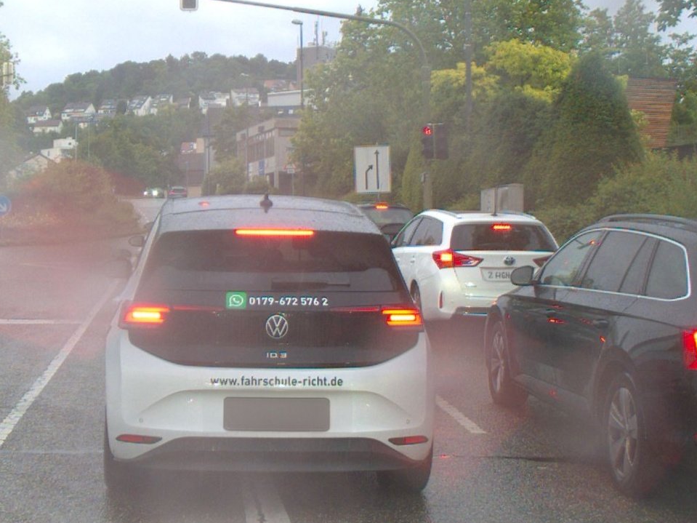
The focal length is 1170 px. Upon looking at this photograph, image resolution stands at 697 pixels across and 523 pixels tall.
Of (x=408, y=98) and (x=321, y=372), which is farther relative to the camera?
(x=408, y=98)

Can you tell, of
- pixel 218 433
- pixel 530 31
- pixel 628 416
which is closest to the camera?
pixel 218 433

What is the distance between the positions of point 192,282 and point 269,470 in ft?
3.11

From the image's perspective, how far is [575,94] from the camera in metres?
27.0

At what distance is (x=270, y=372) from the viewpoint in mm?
5731

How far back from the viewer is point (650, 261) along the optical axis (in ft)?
22.8

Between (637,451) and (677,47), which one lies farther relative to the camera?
(677,47)

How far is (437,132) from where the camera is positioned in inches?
1156

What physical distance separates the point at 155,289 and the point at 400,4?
184ft

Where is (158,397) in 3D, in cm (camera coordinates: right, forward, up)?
(-93, 571, -63)

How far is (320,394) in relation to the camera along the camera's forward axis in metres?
5.80

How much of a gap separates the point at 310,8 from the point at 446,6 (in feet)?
87.5

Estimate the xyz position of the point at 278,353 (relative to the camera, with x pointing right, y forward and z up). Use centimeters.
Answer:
(-35, 580, -43)

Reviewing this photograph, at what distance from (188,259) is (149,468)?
1.01m

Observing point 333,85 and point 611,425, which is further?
point 333,85

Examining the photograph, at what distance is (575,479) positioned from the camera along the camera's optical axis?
22.3 ft

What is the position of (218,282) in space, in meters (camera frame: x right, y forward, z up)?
(-0.65, 5.82, -0.10)

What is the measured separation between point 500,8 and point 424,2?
11.9 ft

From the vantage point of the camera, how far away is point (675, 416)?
19.8ft

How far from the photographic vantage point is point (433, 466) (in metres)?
5.96

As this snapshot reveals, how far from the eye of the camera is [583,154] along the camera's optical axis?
26.3 meters

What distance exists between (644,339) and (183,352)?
233 cm

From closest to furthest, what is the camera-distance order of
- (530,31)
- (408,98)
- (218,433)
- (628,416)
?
(218,433) → (628,416) → (408,98) → (530,31)
